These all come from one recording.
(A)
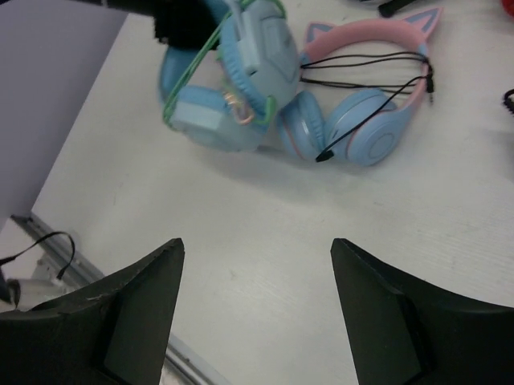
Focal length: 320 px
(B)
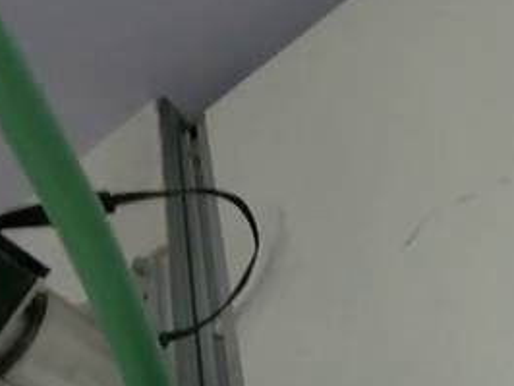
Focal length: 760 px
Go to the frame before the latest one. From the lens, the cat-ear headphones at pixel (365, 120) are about 31 cm away.
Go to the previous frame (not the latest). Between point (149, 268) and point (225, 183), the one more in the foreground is point (149, 268).
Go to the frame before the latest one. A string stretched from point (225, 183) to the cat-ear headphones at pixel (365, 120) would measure 23 cm.
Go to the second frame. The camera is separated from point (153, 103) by 67 cm.
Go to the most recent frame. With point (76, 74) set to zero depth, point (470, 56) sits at -21 cm.
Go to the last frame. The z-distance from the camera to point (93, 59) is 65 cm.
